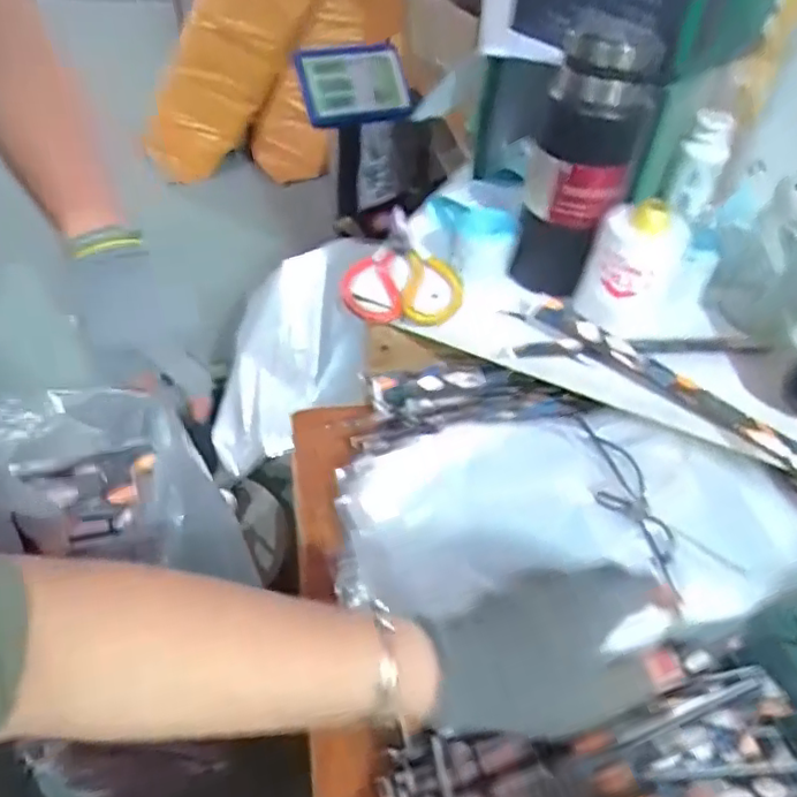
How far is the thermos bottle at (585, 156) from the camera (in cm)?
55.4
